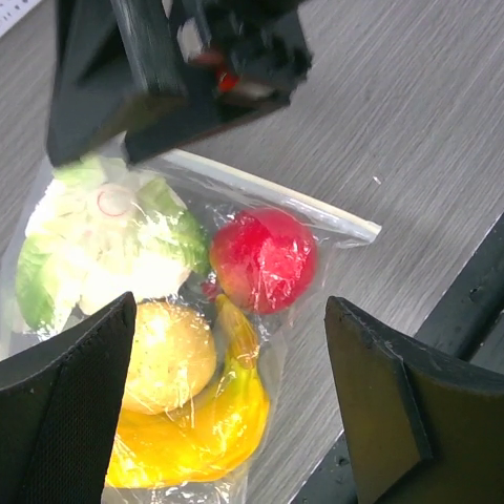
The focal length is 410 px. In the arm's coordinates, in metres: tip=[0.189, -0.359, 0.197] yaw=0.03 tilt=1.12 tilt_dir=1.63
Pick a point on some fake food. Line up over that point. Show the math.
Fake food: at (263, 259)
Going straight down, the gripper lands at: (251, 327)
Gap right in the image ≈ 0.008 m
Gap up in the image ≈ 0.041 m
Image right, in the arm's axes = (cos(yaw), sin(yaw)) = (cos(0.03), sin(0.03)) = (1.000, 0.030)
Image up, in the arm's axes = (-sin(yaw), cos(yaw)) = (-0.030, 1.000)
Move = gap right × image right + gap up × image up = 0.008 × (1.000, 0.030) + 0.041 × (-0.030, 1.000) = (0.007, 0.041) m
Target = tip + move = (0.189, -0.359) + (0.007, 0.041) = (0.196, -0.318) m
Length of the move = √(0.007² + 0.041²) = 0.042 m
Lined up before the move (within 0.02 m)? 0.042 ≥ 0.02, so no
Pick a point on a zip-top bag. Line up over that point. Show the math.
Zip-top bag: at (160, 316)
Going straight down, the gripper lands at: (251, 327)
Gap right in the image ≈ -0.054 m
Gap up in the image ≈ 0.006 m
Image right, in the arm's axes = (cos(yaw), sin(yaw)) = (cos(0.03), sin(0.03)) = (1.000, 0.030)
Image up, in the arm's axes = (-sin(yaw), cos(yaw)) = (-0.030, 1.000)
Move = gap right × image right + gap up × image up = -0.054 × (1.000, 0.030) + 0.006 × (-0.030, 1.000) = (-0.054, 0.004) m
Target = tip + move = (0.189, -0.359) + (-0.054, 0.004) = (0.135, -0.355) m
Length of the move = √((-0.054)² + 0.004²) = 0.054 m
Lined up before the move (within 0.02 m)? 0.054 ≥ 0.02, so no
